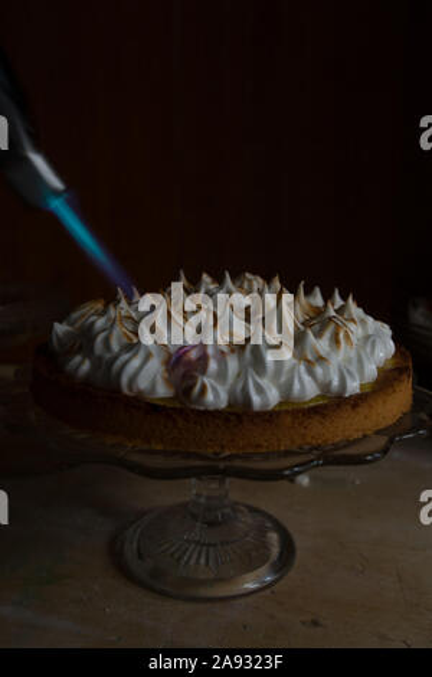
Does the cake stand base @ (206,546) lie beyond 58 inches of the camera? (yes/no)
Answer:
No.
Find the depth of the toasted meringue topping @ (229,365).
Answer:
71.8 centimetres.
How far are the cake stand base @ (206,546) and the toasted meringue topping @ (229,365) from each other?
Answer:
17.1 centimetres.
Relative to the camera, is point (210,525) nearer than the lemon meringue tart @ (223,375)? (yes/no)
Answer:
No.
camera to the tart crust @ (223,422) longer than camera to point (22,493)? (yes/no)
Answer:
No.
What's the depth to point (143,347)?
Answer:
73.4 centimetres.
